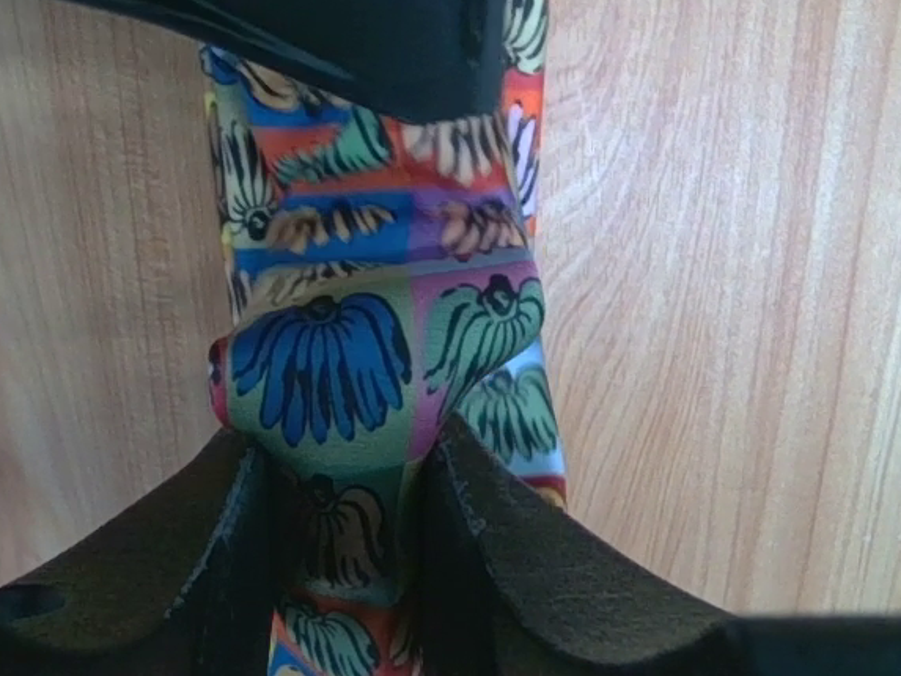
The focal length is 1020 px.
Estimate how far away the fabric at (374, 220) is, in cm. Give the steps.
True size ≈ 4.2 cm
Edges: (221, 220), (535, 222)
Size in the image = sqrt((535 - 221)^2 + (222 - 220)^2) = 314 px
Depth = focal length * true size / size in the image = 1020 * 4.2 / 314 = 13.6 cm
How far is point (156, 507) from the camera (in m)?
0.10
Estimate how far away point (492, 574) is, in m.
0.08
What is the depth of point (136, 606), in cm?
7.3
